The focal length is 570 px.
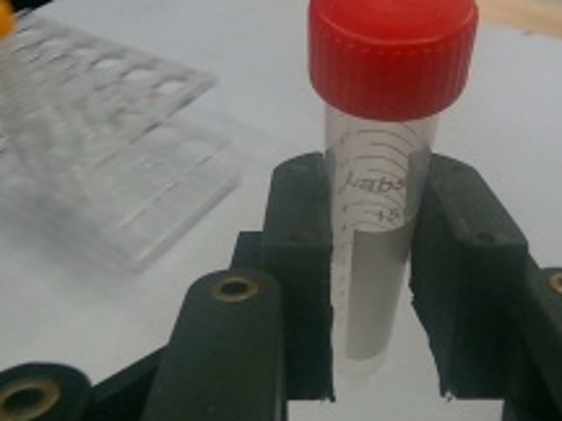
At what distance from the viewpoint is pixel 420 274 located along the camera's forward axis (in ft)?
0.306

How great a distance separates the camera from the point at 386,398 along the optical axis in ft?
0.750

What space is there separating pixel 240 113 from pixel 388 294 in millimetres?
299

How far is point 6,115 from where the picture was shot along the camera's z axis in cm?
27.9

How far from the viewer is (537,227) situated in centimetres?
28.2

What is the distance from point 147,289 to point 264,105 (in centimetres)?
16.1

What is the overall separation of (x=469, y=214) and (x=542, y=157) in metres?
0.272

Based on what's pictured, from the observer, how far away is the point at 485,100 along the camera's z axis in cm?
36.6

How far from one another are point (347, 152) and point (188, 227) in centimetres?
24.2

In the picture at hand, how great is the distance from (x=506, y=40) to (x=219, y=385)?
0.426m

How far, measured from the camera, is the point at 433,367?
0.235 meters

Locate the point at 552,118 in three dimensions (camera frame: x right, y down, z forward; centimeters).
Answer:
(17.3, -5.9, 34.5)

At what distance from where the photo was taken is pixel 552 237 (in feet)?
0.906

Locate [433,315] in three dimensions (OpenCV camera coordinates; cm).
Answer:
(2.4, 1.6, 8.6)

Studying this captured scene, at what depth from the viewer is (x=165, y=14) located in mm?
504

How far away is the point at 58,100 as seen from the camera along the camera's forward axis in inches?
11.25

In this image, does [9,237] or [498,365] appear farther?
[9,237]

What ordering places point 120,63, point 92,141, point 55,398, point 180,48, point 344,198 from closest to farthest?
1. point 55,398
2. point 344,198
3. point 92,141
4. point 120,63
5. point 180,48

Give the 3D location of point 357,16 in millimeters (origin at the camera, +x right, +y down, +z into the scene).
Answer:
(9, -22, 64)

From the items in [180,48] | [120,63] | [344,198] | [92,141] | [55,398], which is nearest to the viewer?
[55,398]

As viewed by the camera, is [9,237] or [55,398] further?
[9,237]

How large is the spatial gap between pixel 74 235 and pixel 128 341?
83 millimetres
